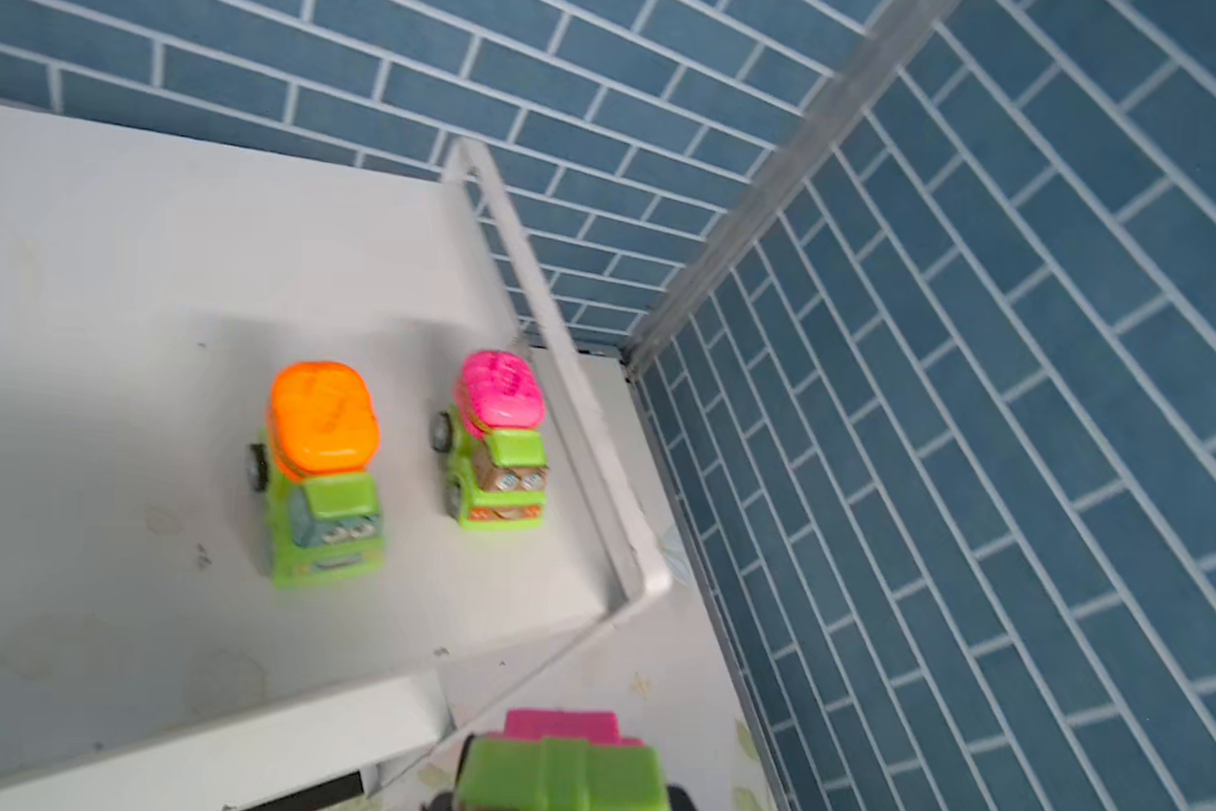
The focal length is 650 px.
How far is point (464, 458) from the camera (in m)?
0.209
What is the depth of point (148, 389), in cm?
18.9
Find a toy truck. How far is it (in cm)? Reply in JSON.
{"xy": [319, 446], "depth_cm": 16.7}
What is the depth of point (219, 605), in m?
0.170
